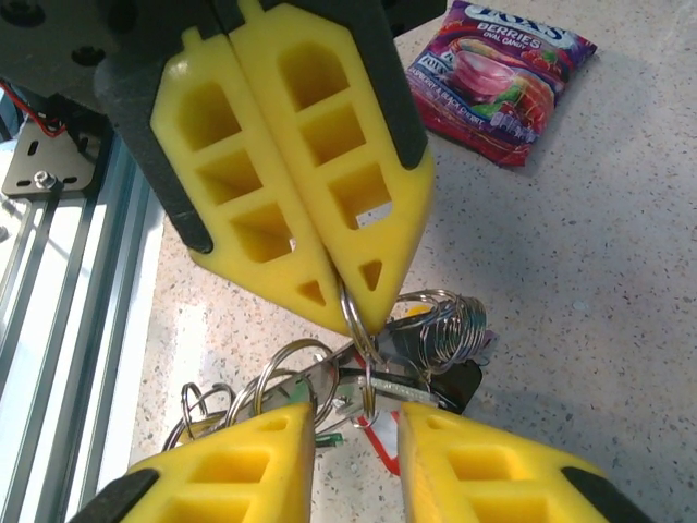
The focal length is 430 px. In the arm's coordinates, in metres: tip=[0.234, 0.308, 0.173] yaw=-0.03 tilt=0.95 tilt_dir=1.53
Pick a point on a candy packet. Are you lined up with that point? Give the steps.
Candy packet: at (487, 82)
Going straight down, the gripper lands at: (354, 464)
Gap right in the picture ≈ 0.109 m
Gap up in the picture ≈ 0.269 m
Picture right, in the arm's axes = (cos(yaw), sin(yaw)) = (cos(-0.03), sin(-0.03)) = (1.000, -0.030)
Picture up, in the arm's axes = (-sin(yaw), cos(yaw)) = (0.030, 1.000)
Move = gap right · picture right + gap up · picture up = 0.109 · (1.000, -0.030) + 0.269 · (0.030, 1.000) = (0.117, 0.266) m
New position = tip + move = (0.234, 0.308) + (0.117, 0.266) = (0.351, 0.574) m
Distance to move = √(0.117² + 0.266²) = 0.291 m
Lined up (within 0.02 m)? 0.291 ≥ 0.02, so no
